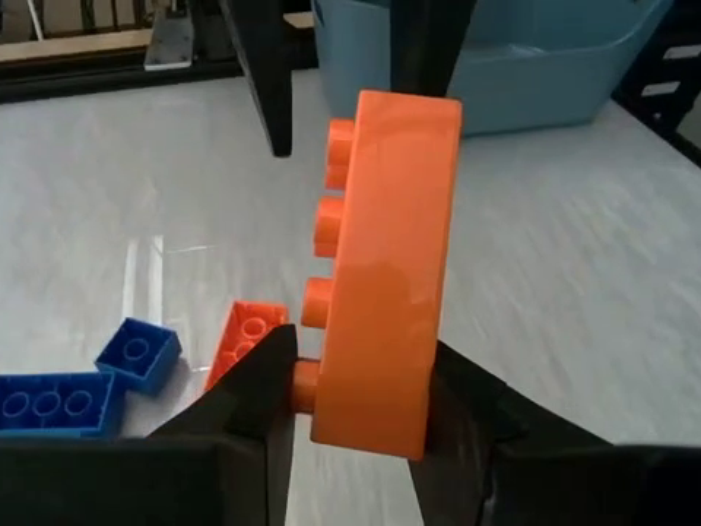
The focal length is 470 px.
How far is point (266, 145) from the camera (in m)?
0.429
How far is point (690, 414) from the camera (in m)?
0.238
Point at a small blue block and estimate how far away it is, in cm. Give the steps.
Pixel: (139, 357)
Edge pixels: (114, 335), (170, 373)
Size in the image = sqrt((170 - 114)**2 + (373 - 335)**2) = 68 px
Real size ~ 3.6 cm
Depth = focal length * real size / size in the image = 470 * 3.6 / 68 = 24.9 cm
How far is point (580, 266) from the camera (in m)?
0.310
